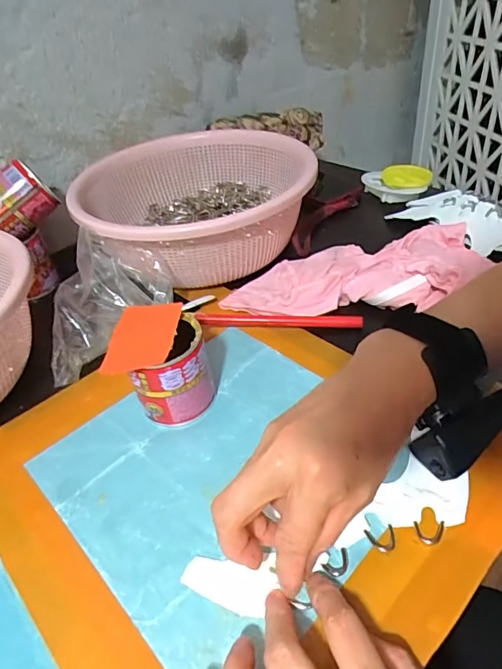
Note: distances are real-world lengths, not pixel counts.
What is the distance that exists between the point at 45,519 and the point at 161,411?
11.0cm

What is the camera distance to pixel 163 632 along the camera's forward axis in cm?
26.4

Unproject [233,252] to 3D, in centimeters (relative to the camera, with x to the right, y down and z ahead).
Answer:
(-1.8, -8.5, 47.6)

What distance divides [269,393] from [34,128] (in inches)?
17.15

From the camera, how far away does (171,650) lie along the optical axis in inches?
10.12

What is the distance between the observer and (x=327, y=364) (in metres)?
0.413

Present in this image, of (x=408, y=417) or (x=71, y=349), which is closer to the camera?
(x=408, y=417)

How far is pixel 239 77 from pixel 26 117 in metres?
0.335

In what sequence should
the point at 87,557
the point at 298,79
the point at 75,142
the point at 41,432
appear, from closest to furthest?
1. the point at 87,557
2. the point at 41,432
3. the point at 75,142
4. the point at 298,79

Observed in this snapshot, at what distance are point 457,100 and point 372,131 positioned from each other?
0.971ft

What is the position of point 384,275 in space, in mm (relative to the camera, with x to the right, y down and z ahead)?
(135, -59, 462)

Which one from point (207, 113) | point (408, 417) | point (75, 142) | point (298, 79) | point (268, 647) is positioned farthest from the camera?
point (298, 79)

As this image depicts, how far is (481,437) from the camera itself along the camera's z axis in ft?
0.943

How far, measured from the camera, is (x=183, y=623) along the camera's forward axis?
0.267 metres

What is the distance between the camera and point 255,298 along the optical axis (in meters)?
0.497

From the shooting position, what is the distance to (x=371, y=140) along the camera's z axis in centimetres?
113.1

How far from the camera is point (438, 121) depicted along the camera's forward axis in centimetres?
91.0

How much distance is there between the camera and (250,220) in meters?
0.440

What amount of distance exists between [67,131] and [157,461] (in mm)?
444

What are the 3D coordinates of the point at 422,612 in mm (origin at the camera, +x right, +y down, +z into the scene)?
(96, 156, 258)

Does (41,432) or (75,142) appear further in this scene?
(75,142)

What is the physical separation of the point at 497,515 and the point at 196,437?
0.710ft

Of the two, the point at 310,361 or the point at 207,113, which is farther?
the point at 207,113
